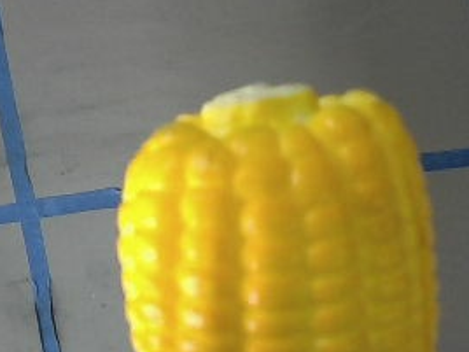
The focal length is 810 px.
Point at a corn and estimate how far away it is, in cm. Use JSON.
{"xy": [280, 289], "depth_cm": 10.8}
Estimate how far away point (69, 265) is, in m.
0.429
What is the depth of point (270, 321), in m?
0.109
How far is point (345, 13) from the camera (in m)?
0.396
